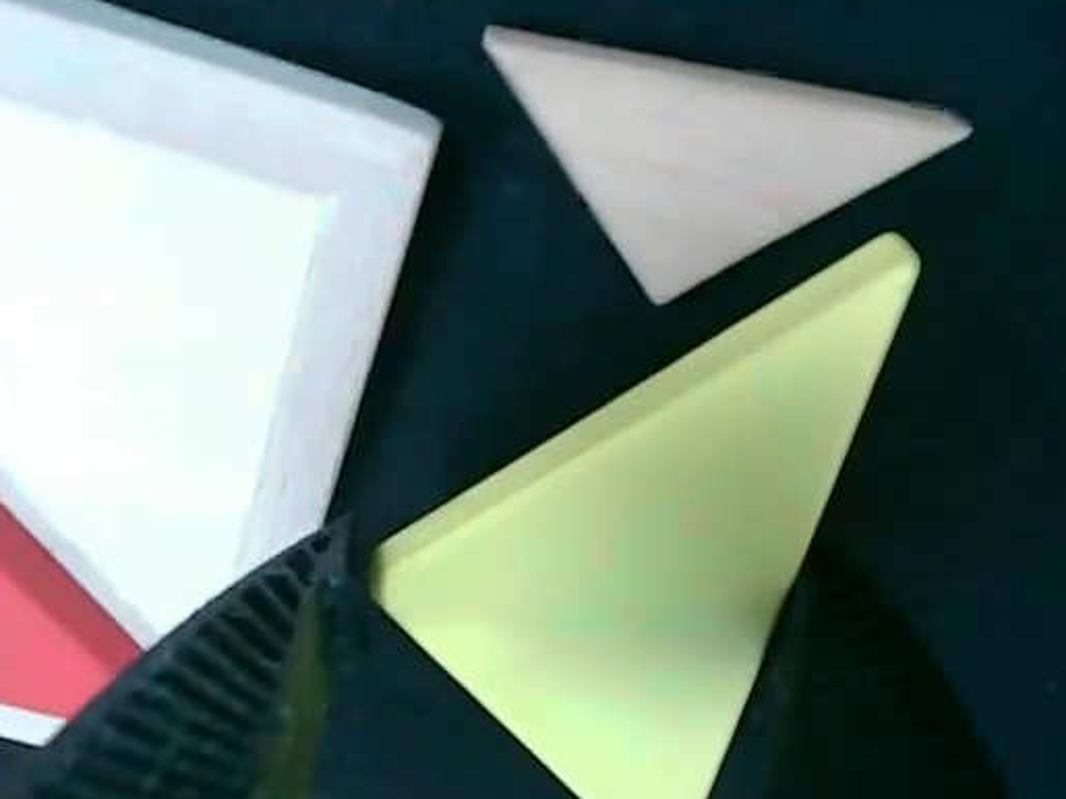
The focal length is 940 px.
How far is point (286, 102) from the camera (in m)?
0.106
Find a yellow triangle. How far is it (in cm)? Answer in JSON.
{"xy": [655, 605], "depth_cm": 11.9}
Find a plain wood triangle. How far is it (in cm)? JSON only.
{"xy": [717, 139], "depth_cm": 10.4}
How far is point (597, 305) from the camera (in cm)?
12.1
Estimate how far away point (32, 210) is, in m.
0.118
